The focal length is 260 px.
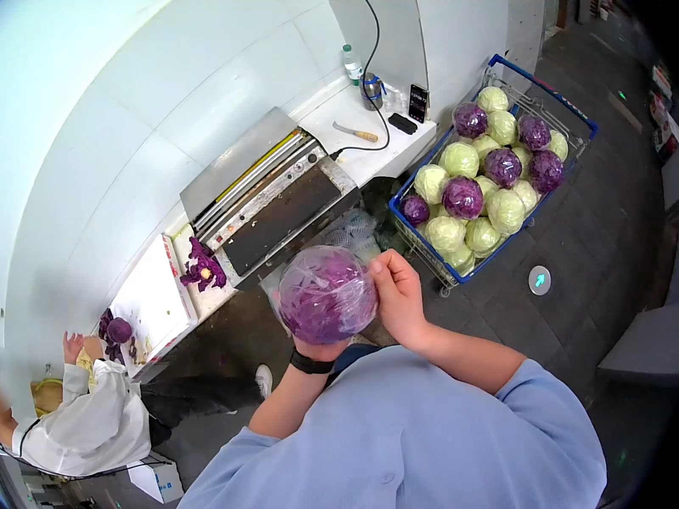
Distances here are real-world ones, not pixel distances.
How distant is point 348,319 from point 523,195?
713mm

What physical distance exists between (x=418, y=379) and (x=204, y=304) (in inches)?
33.10

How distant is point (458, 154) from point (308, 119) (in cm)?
60.1

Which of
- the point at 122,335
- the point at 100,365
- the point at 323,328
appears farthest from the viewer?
the point at 122,335

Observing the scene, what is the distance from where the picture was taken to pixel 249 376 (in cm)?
152.7

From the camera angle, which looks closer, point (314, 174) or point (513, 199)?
point (513, 199)

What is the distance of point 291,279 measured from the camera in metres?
0.28

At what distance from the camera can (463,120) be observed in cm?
68.2

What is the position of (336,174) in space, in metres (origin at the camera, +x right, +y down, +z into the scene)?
(-0.007, -0.236, 0.747)

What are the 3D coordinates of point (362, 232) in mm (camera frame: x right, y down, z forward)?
(110, -105, 1247)

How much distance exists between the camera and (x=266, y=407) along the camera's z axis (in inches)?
14.57

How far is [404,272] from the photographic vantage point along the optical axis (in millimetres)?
318

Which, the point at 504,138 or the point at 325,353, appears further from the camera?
the point at 504,138

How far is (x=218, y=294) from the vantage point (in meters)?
0.87

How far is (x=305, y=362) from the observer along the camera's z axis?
1.215 ft

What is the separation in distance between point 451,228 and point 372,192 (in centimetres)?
87.7

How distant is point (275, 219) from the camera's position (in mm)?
746

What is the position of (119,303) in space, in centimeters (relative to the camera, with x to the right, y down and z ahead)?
(-115.2, 27.3, 100.0)

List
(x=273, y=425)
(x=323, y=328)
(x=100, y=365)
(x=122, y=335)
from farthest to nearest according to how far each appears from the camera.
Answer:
1. (x=122, y=335)
2. (x=100, y=365)
3. (x=273, y=425)
4. (x=323, y=328)

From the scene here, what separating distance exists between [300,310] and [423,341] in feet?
0.54

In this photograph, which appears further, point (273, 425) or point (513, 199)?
point (513, 199)

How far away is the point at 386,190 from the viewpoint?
4.486 ft

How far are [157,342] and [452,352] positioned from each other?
42.76 inches
